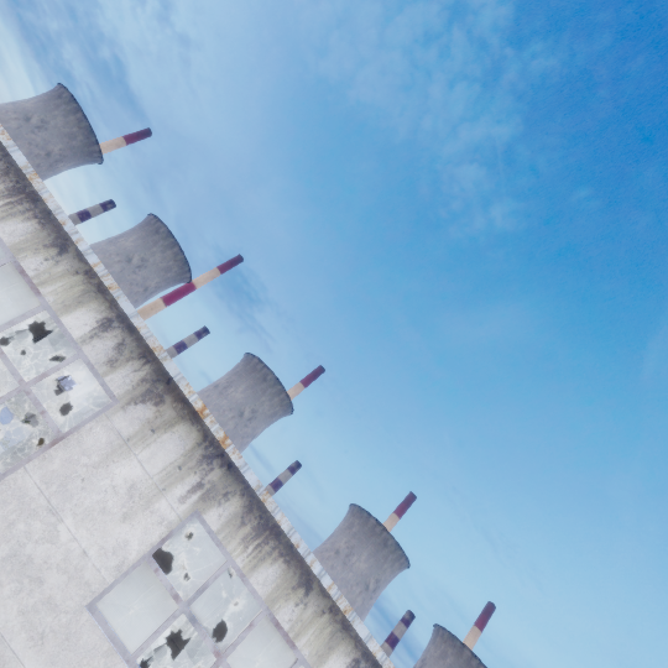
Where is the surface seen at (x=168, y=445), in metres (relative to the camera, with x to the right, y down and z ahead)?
(-3.11, 2.07, 7.28)

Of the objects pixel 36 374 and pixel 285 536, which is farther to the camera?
pixel 36 374

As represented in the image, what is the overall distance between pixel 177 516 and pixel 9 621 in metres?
2.62

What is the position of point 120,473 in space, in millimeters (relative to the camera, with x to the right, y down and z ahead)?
(-3790, 2438, 6860)

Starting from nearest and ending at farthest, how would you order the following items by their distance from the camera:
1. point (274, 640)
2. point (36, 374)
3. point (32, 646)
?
1. point (32, 646)
2. point (36, 374)
3. point (274, 640)

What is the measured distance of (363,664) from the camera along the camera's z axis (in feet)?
25.8

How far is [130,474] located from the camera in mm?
6923

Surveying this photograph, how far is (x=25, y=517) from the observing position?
20.3ft

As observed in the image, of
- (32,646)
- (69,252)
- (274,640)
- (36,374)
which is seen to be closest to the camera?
(32,646)

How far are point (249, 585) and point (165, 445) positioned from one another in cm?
298

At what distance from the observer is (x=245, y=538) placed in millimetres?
7490

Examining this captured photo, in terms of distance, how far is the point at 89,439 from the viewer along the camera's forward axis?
6770 mm

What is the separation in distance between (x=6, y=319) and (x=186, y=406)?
1900 centimetres

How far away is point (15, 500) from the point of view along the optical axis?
6168 millimetres

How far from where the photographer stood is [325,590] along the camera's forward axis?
7.89 meters

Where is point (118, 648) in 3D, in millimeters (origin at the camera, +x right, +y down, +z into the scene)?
(-3496, 5033, 6383)

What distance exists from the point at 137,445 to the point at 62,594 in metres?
2.37

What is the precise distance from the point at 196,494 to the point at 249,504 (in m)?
1.03

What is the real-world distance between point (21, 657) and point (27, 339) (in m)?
18.8

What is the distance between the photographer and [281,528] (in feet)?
25.6

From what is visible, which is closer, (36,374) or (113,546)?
(113,546)

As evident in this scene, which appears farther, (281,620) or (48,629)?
(281,620)

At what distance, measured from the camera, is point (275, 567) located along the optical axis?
7.60 metres
